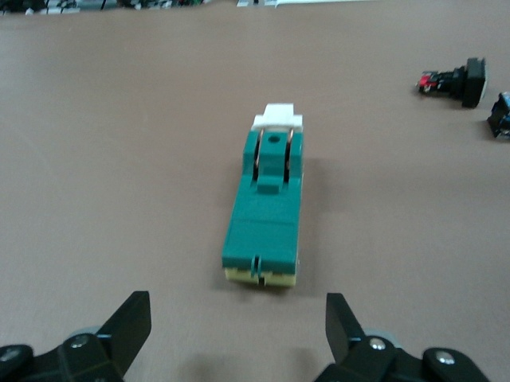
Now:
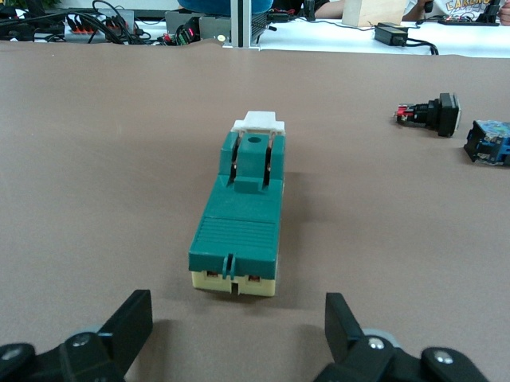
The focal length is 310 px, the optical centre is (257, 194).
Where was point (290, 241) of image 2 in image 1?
[309, 232]
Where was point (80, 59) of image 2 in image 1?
[96, 32]
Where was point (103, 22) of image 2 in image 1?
out of view
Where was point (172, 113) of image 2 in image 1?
[193, 95]
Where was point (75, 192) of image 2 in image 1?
[115, 189]
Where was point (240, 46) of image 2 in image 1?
[255, 3]
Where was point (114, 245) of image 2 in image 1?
[156, 240]
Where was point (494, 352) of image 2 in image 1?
[485, 334]
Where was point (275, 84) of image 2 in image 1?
[293, 51]
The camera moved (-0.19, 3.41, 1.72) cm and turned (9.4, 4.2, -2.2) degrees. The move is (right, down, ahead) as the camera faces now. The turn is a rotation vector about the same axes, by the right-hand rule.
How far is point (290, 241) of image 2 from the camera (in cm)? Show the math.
Same point in image 1: (309, 232)
Lens distortion: small
Without the rotation = (309, 232) rotated by (-9.4, -4.2, 2.2) degrees = (285, 286)
Shift in y = 286 − 241 = 45 px
Pixels from centre = 286 − 194 = 92 px
Depth = (focal length × move down − pixels from centre × move ahead) / shift = (310 × 3.41 − 92 × 1.72) / 45 = (1057.1 − 158.24) / 45 = 898.86 / 45 = 20.0 cm
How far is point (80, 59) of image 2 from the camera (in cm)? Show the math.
Same point in image 1: (96, 32)
Lens distortion: small
Without the rotation = (96, 32) rotated by (-9.4, -4.2, 2.2) degrees = (84, 81)
Shift in y = 81 − 59 = 22 px
Pixels from centre = 81 − 194 = -113 px
Depth = (focal length × move down − pixels from centre × move ahead) / shift = (310 × 3.41 − (-113) × 1.72) / 22 = (1057.1 − (-194.36)) / 22 = 1251.46 / 22 = 56.9 cm
